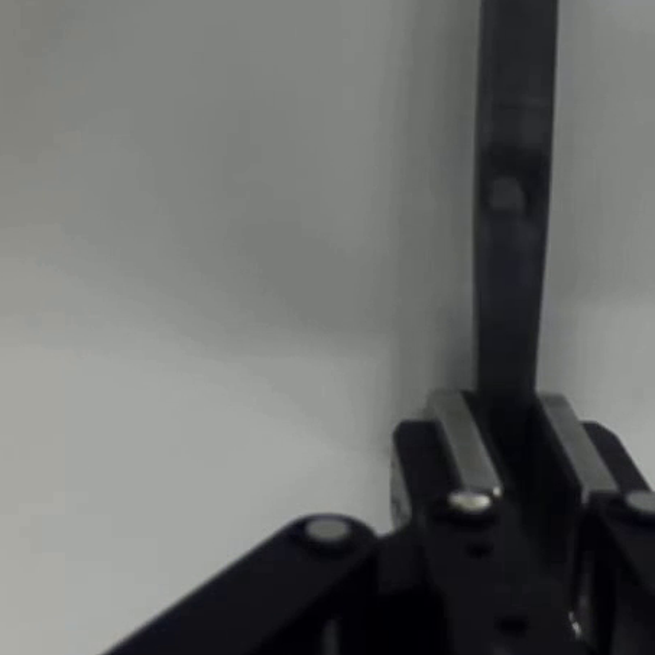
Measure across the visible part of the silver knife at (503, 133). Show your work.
Real size ~ 1.2 cm
Edges: (474, 132), (552, 135)
Apparent size = sqrt((552 - 474)**2 + (135 - 132)**2) = 78 px
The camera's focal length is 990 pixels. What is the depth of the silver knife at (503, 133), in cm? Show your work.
Depth = focal length * real size / apparent size = 990 * 1.2 / 78 = 15.2 cm
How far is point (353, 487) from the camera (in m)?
0.167
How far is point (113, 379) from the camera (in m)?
0.159
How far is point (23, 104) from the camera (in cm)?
15.0
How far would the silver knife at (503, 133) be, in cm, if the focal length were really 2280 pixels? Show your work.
Depth = focal length * real size / apparent size = 2280 * 1.2 / 78 = 35.1 cm
